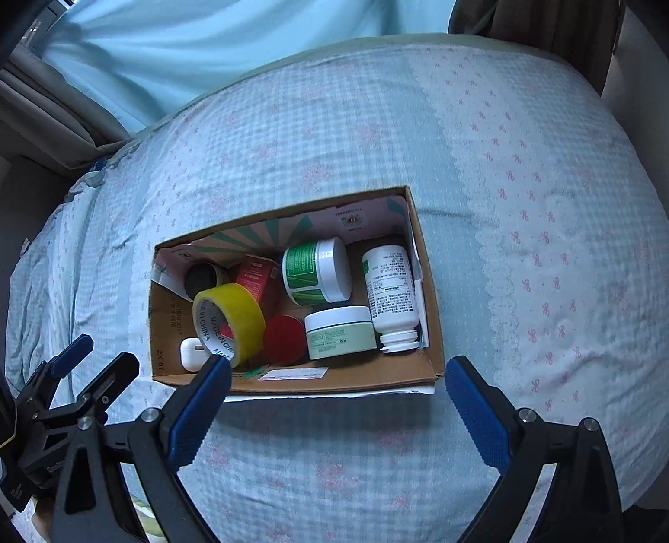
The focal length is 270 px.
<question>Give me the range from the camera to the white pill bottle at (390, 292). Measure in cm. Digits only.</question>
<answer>25.3</answer>
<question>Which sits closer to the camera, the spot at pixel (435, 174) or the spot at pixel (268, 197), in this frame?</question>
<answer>spot at pixel (435, 174)</answer>
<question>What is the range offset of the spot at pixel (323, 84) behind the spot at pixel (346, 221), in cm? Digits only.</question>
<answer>14.7</answer>
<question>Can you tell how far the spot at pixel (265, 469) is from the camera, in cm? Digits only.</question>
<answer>27.1</answer>
